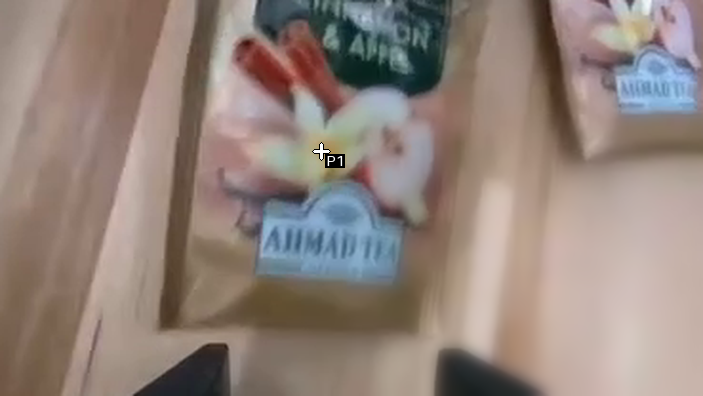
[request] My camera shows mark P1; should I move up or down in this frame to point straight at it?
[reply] To point straight at mark P1, the robot's hand shifts in its camera picture up.
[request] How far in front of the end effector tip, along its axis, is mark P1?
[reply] The forward distance from the fingertips along the tool axis to mark P1 is 14 millimeters.
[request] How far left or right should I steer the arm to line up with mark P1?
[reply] The left/right gap between the gripper fingers and mark P1 measures 5 millimeters to the left.
